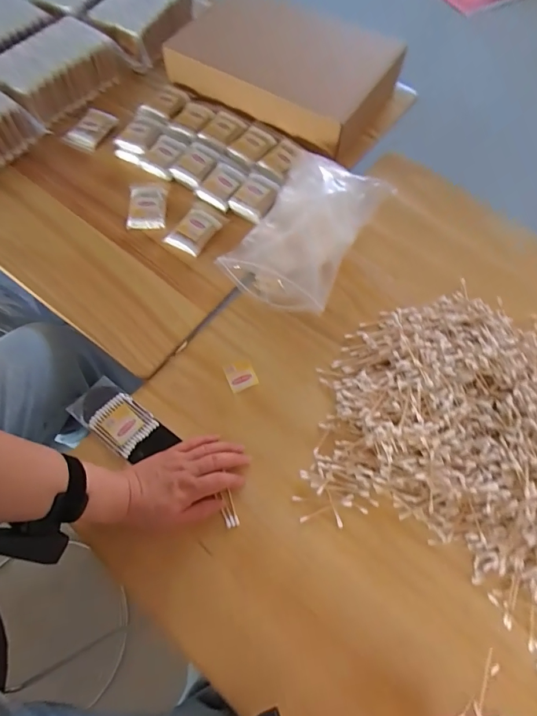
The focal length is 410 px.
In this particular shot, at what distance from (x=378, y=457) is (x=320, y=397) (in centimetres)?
10.6

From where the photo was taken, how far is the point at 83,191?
0.677 meters

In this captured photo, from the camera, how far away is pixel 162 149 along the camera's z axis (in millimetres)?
678

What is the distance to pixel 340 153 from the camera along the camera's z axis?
73.5 cm

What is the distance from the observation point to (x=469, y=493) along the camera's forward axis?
479mm

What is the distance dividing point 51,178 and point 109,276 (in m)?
0.225

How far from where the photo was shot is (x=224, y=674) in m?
0.431

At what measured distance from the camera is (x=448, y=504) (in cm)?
49.1

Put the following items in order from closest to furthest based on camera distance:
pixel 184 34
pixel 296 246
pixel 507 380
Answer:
pixel 507 380, pixel 296 246, pixel 184 34

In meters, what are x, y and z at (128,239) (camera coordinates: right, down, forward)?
(-0.218, -0.184, 0.643)

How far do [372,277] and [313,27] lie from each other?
2.336 ft

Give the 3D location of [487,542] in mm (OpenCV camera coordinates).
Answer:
(247, 207, 465)

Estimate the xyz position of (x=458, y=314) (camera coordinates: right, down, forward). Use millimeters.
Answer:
(270, -62, 586)

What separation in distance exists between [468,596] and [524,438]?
193 mm

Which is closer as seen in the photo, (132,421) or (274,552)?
(274,552)

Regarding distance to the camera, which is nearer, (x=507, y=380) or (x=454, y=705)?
(x=454, y=705)

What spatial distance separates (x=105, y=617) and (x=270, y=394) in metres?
0.749

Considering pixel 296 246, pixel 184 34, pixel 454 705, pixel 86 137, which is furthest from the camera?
pixel 184 34

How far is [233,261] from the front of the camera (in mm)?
573

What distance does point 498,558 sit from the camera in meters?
0.458

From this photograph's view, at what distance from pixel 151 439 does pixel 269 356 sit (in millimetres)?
189

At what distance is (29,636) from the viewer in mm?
875

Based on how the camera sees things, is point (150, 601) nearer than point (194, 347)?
Yes
